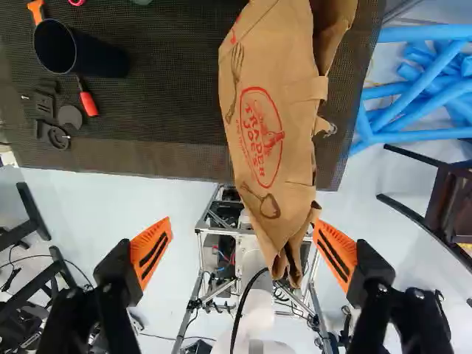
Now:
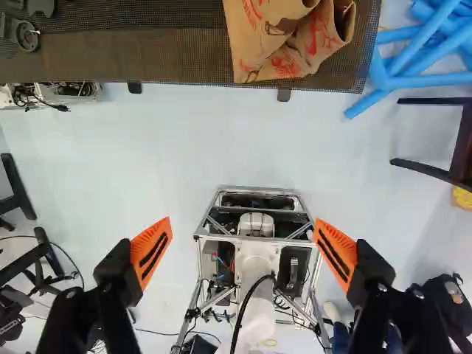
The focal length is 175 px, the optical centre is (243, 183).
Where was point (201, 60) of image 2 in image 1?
[208, 165]
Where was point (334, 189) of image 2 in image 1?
[325, 218]
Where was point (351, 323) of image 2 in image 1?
[341, 331]
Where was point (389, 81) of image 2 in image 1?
[374, 136]
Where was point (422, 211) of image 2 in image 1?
[406, 238]
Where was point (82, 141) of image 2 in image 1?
[94, 174]
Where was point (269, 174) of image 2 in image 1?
hidden
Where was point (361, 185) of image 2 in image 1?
[349, 216]
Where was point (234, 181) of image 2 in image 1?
hidden
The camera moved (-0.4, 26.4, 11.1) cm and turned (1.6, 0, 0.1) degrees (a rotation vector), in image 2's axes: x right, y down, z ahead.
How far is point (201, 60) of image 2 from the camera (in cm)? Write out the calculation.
Same point in image 1: (208, 165)
Lens distortion: small
With the camera's turn undone = (208, 165) rotated by (-1.6, 0, -0.1) degrees = (208, 170)
Shift in y = 170 - 60 = 110 px
Pixels from centre = 170 - 183 = -13 px
Depth = (focal length * move down - pixels from centre * move ahead) / shift = (175 * 26.4 - (-13) * 11.1) / 110 = (4620 - (-144.3)) / 110 = 4764.3 / 110 = 43.3 cm
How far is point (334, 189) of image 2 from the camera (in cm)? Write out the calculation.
Same point in image 1: (325, 218)
Lens distortion: small
With the camera's turn undone = (325, 218) rotated by (-1.6, 0, -0.1) degrees = (326, 223)
Shift in y = 223 - 189 = 34 px
Pixels from centre = 223 - 183 = 40 px
Depth = (focal length * move down - pixels from centre * move ahead) / shift = (175 * 26.4 - 40 * 11.1) / 34 = (4620 - 444) / 34 = 4176 / 34 = 122.8 cm
